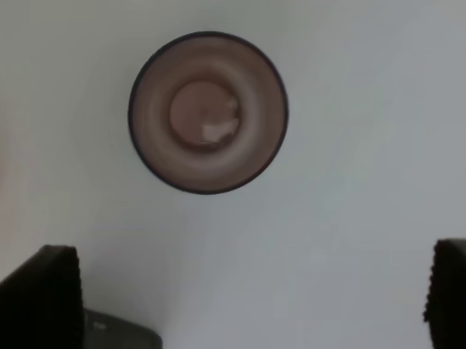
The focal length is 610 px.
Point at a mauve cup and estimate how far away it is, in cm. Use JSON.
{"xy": [208, 102], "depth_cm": 35.3}
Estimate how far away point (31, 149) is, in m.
0.346
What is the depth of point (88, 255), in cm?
35.0
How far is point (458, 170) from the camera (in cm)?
36.9
